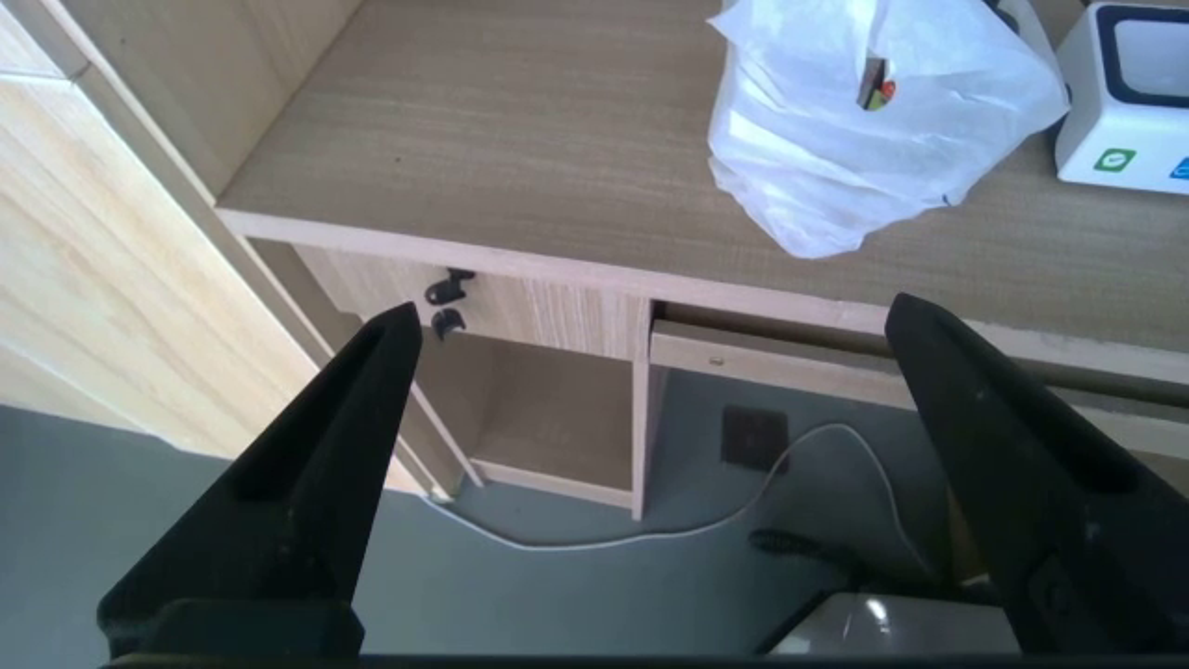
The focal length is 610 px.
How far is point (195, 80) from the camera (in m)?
0.374
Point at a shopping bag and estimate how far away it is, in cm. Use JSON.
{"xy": [874, 131], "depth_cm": 29.3}
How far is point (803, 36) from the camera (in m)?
0.282
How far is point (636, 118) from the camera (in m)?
0.428
